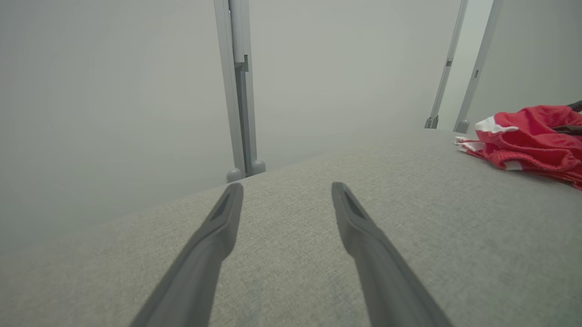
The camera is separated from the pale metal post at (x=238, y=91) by 53 cm.
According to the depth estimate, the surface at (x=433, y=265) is 15 cm from the camera.
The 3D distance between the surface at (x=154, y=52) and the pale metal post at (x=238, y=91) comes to 19 cm.
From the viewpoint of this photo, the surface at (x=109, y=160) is 41 cm away.
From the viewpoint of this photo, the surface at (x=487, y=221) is 19 cm away.
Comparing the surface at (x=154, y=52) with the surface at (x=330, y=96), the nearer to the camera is the surface at (x=154, y=52).
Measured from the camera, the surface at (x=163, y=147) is 46 cm away.
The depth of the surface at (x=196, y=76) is 45 cm.
